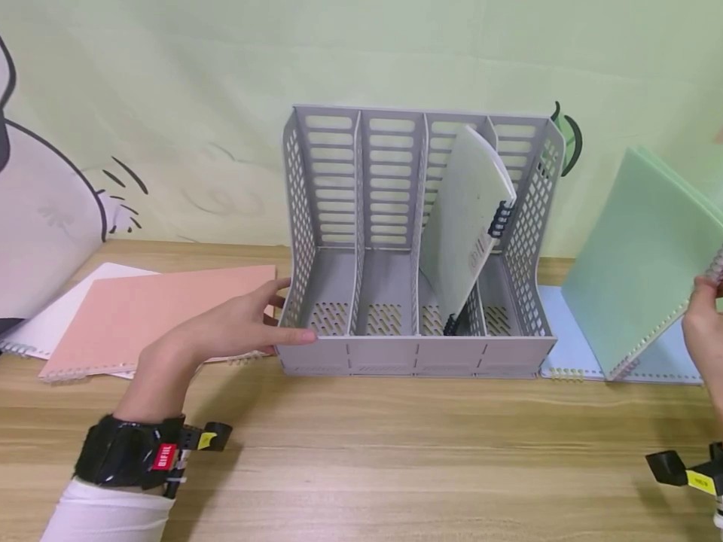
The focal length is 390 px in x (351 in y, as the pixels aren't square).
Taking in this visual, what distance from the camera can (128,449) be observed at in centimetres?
34.9

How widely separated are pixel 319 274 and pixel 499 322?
296mm

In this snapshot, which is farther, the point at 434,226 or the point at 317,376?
the point at 434,226

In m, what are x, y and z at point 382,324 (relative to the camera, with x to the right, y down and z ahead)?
(0.031, 0.086, 0.564)

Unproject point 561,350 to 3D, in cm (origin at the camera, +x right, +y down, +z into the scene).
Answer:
(27.6, 12.3, 51.1)

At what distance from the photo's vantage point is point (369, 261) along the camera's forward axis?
0.67 metres

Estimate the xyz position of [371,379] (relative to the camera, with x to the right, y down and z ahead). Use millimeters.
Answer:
(13, 154, 500)

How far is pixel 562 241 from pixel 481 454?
403mm

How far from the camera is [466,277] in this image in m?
0.47

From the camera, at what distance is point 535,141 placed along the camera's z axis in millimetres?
500

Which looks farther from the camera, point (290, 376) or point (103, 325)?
point (103, 325)

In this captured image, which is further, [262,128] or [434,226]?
[434,226]

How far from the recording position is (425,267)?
2.079 ft

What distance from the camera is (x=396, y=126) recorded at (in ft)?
1.65

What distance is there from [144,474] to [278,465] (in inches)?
5.16

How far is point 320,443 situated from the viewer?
1.464ft

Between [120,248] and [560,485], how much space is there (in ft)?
2.46

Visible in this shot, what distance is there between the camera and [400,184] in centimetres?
57.0

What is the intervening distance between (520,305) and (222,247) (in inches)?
19.82

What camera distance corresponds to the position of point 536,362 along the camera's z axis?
0.47m

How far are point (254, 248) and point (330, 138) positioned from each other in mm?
280
